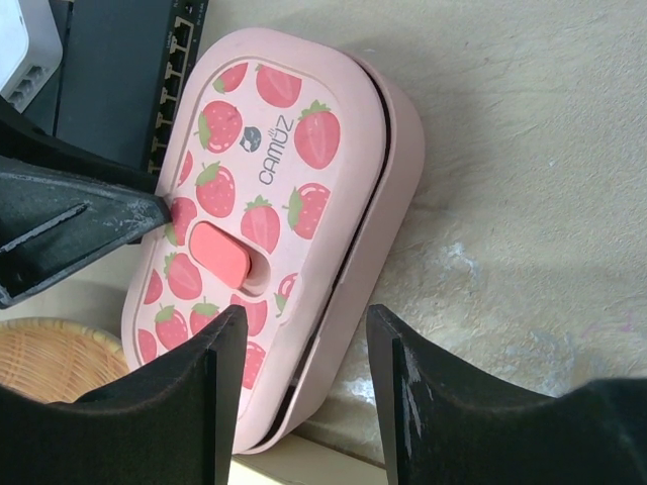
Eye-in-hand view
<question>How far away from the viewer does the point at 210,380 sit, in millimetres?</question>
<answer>94 millimetres.</answer>
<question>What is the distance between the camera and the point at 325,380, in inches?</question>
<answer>8.0 inches.</answer>
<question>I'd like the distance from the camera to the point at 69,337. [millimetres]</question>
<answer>309 millimetres.</answer>
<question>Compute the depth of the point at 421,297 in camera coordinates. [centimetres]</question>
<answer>20.2 centimetres.</answer>
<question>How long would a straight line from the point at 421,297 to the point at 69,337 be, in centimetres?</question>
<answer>25.6 centimetres.</answer>
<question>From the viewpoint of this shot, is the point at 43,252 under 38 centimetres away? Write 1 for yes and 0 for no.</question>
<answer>1</answer>
